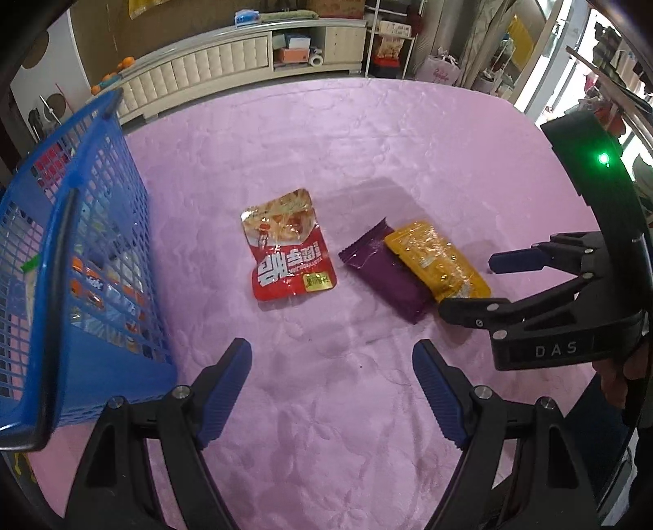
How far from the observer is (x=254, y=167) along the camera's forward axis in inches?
8.82

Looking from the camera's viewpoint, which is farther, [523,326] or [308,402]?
[308,402]

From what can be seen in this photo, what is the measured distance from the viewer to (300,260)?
7.00 inches

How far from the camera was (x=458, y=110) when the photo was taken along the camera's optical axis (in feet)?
1.083

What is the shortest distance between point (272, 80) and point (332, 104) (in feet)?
4.194

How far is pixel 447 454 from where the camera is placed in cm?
12.8

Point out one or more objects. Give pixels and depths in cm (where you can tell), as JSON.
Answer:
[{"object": "white cabinet", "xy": [229, 57]}, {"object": "pink cloth", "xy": [327, 143], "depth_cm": 24.7}, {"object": "blue basket", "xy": [78, 261]}]

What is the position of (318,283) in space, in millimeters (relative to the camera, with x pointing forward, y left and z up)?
(173, 9, -7)

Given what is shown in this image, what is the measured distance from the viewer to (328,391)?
0.146 metres

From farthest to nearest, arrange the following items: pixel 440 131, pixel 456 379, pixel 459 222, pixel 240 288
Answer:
pixel 440 131 > pixel 459 222 > pixel 240 288 > pixel 456 379

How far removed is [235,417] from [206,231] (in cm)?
14.7

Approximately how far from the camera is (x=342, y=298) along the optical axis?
0.173 metres

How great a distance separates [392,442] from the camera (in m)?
0.133

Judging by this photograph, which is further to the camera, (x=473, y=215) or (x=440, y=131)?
(x=440, y=131)

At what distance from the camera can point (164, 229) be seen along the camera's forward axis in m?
0.189

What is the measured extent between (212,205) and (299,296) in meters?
0.119

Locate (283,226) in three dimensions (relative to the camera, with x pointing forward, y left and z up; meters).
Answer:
(0.188, 0.036, 0.037)

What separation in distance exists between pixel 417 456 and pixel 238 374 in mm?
131
